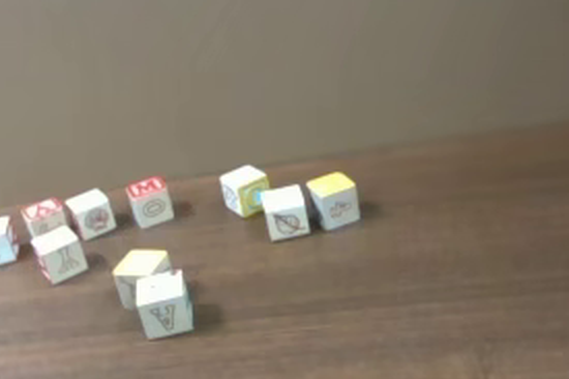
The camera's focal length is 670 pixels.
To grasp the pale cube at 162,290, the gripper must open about 33 mm.
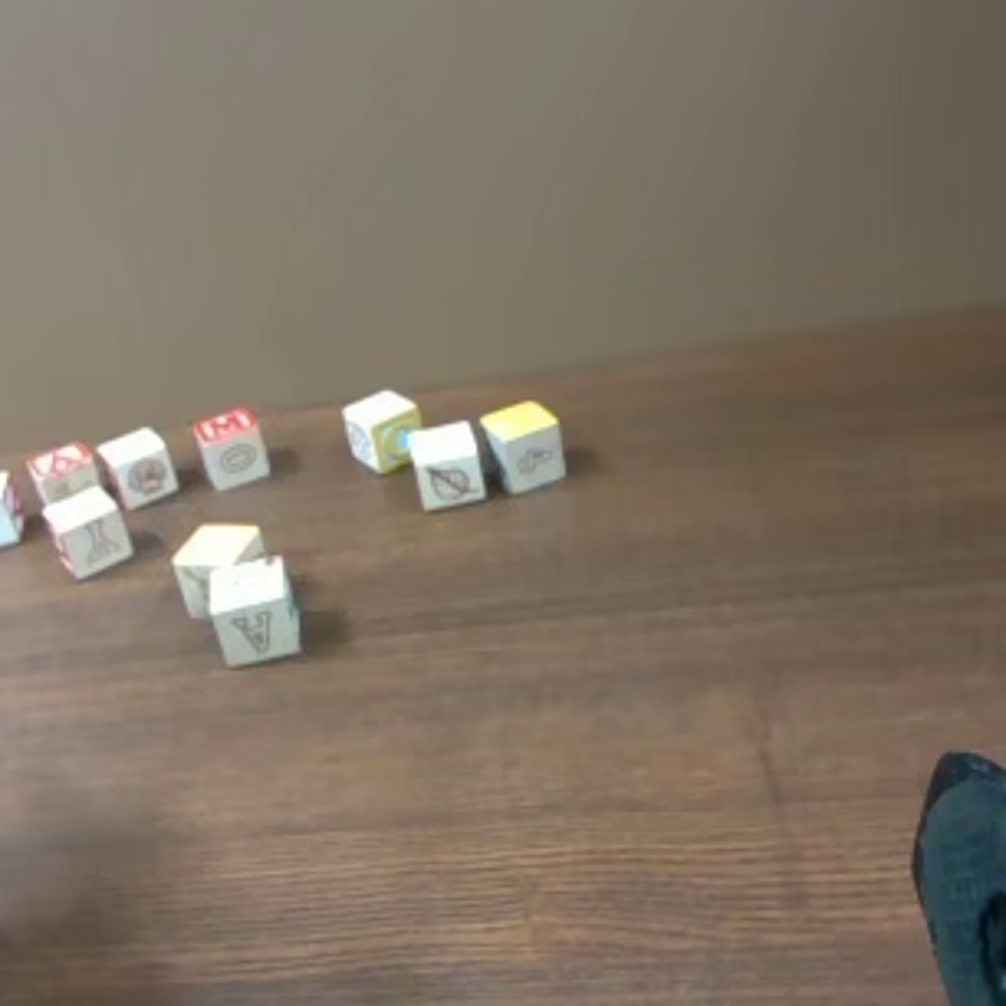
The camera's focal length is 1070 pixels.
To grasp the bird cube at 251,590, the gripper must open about 34 mm.
